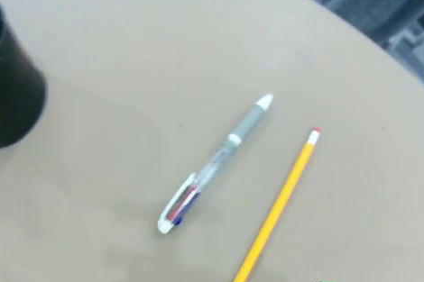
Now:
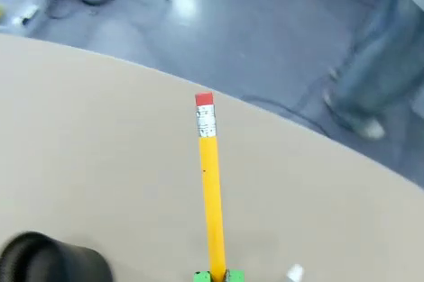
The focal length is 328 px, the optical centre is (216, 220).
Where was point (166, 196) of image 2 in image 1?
[123, 14]
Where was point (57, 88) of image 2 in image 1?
out of view
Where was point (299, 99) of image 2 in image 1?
hidden
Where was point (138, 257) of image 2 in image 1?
[80, 70]
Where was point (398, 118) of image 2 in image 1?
hidden
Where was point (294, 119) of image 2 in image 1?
hidden
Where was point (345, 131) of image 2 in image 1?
hidden
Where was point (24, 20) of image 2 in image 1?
out of view
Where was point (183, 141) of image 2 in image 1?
out of view
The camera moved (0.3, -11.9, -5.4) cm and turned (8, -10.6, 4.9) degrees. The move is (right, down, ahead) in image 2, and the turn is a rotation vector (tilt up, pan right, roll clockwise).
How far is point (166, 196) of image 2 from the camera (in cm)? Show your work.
Same point in image 1: (123, 14)
Lens distortion: too large to triangulate
Depth ≈ 33.5 cm
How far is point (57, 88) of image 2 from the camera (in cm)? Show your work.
Same point in image 1: out of view, so can't triangulate
Depth ≈ 36.5 cm
